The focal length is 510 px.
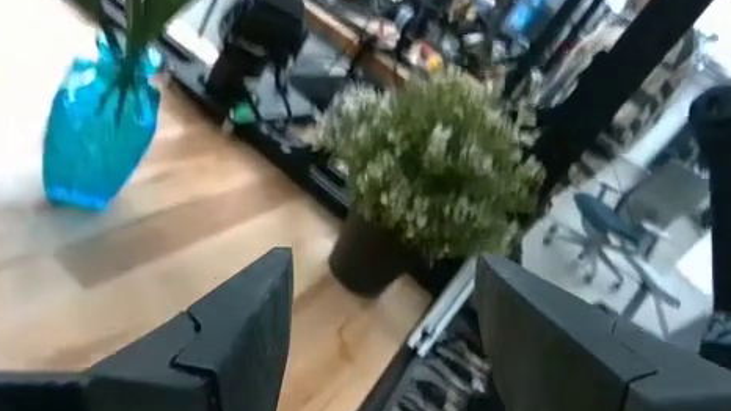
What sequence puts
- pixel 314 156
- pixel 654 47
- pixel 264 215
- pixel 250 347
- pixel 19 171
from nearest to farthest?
pixel 250 347 → pixel 19 171 → pixel 654 47 → pixel 264 215 → pixel 314 156

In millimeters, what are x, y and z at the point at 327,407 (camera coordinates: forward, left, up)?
(363, 28, -143)

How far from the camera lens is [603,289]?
351.0 centimetres

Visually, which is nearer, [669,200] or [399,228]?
[399,228]

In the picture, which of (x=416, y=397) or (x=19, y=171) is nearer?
(x=19, y=171)

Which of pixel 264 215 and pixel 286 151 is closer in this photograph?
pixel 264 215

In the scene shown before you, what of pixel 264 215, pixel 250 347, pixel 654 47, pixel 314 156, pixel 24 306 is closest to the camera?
pixel 250 347

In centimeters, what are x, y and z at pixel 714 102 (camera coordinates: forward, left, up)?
(48.8, -33.1, 9.8)

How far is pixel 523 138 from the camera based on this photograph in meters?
0.431

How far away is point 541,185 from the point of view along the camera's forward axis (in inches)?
18.78

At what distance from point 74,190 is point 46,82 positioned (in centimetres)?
19.7

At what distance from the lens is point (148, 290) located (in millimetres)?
352

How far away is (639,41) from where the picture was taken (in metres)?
0.439

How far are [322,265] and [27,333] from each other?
26.6 centimetres

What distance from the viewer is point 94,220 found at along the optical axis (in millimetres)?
377

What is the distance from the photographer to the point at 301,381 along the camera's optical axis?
369 millimetres

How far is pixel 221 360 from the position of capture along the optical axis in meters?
0.063

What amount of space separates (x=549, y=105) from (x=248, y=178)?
1.041 ft

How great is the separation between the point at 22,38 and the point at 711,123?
0.708m

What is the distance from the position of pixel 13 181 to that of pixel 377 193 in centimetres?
27.1

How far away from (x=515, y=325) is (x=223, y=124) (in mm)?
565

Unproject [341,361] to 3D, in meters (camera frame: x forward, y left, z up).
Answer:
(0.407, 0.020, -0.124)

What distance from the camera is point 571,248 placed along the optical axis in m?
3.739
